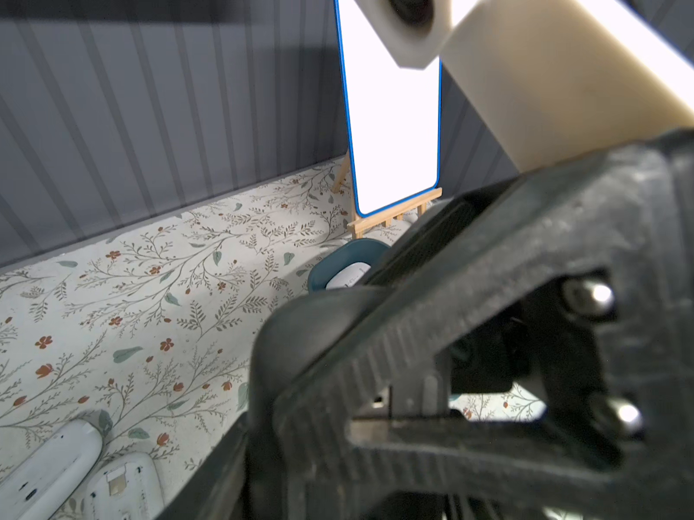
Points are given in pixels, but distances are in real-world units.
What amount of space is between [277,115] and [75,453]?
22.73 inches

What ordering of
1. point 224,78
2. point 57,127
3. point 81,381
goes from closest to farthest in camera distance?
point 81,381 → point 57,127 → point 224,78

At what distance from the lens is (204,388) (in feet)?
1.167

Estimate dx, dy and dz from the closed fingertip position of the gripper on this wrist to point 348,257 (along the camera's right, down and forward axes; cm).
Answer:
(0.2, -5.4, 36.8)

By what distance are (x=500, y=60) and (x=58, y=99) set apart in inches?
21.58

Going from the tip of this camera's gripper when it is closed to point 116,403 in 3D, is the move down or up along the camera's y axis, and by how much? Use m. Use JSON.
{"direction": "down", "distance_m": 0.103}

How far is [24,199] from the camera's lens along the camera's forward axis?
42.0 centimetres

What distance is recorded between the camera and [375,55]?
16.40 inches

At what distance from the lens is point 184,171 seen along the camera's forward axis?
54.8 centimetres

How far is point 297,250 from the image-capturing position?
0.534 meters

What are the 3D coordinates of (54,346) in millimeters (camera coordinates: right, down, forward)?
(-364, 100, 362)

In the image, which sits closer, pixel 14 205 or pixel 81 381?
pixel 81 381

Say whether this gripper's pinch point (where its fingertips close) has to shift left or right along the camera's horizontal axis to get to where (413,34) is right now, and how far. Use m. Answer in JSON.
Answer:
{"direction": "right", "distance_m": 0.018}

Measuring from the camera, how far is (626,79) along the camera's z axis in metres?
0.061

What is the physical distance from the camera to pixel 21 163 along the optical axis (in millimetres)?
396

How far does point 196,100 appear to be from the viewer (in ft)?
1.627

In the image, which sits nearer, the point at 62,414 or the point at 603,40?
the point at 603,40

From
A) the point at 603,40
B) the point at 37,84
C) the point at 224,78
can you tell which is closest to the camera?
the point at 603,40

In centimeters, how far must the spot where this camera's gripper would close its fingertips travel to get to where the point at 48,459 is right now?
35.2

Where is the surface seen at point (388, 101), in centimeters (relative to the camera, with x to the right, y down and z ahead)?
(6.5, -23.1, 45.3)

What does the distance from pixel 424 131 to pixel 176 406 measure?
0.534 m

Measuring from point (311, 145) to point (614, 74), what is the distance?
0.708m

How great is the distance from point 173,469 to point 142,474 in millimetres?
29

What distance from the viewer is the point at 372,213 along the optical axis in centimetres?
49.5

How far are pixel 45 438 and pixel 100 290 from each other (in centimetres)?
18.4

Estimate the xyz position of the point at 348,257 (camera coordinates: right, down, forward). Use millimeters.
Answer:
(2, -4, 463)

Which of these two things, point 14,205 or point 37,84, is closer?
point 37,84
